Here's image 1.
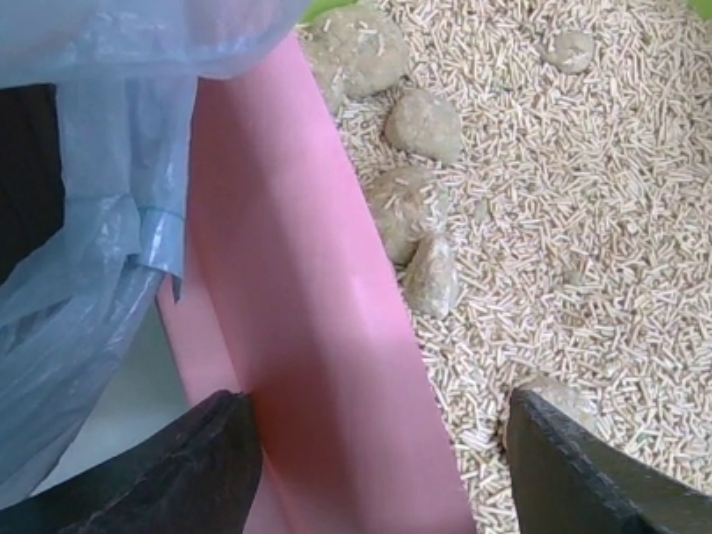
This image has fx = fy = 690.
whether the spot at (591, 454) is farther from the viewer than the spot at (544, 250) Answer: nope
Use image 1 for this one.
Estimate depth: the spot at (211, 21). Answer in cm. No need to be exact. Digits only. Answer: 8
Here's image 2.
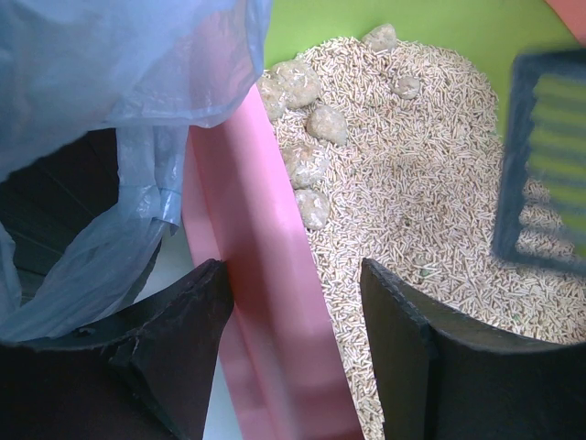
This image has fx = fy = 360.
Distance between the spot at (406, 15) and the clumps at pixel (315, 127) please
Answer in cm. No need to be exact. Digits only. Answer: 11
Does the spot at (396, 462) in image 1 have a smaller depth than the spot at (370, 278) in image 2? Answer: yep
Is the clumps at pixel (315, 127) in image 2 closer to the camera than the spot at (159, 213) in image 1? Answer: nope
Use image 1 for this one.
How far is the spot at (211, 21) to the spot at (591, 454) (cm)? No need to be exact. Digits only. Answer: 8
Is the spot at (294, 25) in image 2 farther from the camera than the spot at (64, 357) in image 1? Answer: yep
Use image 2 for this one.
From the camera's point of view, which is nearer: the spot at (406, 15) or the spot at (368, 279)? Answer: spot at (368, 279)
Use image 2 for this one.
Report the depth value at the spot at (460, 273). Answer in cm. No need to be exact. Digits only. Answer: 24
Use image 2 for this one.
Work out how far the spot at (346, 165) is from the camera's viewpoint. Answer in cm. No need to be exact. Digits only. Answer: 25
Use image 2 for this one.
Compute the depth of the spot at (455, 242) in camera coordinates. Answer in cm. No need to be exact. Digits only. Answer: 25
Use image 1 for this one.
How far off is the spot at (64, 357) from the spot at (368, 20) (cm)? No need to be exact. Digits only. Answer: 21
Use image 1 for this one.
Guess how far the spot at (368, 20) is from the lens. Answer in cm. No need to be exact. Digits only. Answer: 26
